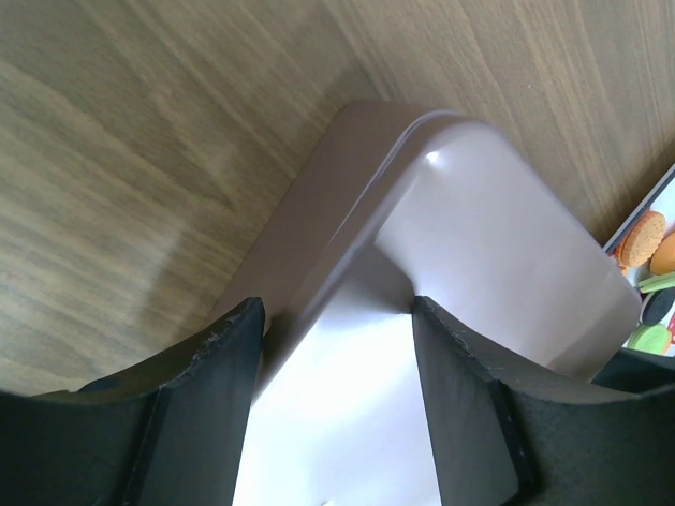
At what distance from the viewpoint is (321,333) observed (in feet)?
0.464

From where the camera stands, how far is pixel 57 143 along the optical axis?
0.468 feet

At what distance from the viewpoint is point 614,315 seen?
0.702 feet

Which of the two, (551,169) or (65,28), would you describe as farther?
(551,169)

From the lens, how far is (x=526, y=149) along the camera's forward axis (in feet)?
0.824

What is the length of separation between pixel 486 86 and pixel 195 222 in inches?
6.42

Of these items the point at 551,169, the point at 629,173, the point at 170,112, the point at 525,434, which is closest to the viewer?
the point at 525,434

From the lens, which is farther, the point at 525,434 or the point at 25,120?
the point at 25,120

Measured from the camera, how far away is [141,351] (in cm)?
18.4

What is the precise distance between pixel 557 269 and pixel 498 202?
5.3cm

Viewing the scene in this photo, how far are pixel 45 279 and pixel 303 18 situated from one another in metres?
0.140

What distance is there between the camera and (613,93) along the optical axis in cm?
27.0

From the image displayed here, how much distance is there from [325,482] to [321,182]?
0.125 meters

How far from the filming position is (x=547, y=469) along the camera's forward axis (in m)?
0.058

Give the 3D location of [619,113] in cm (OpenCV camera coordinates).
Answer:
(19.2, -9.5, 28.1)

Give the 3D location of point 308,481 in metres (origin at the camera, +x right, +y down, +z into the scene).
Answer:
(-0.012, 0.094, 0.170)

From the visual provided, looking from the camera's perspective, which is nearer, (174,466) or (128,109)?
(174,466)

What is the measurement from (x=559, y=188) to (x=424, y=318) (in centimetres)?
20.2

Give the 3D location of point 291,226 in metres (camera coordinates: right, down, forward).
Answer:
(-0.019, -0.011, 0.172)

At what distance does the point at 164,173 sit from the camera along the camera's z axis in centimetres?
16.2

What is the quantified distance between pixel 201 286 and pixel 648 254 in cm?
35.7

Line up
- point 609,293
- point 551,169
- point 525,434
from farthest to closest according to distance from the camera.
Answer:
point 551,169, point 609,293, point 525,434

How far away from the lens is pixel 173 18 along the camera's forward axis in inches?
5.72
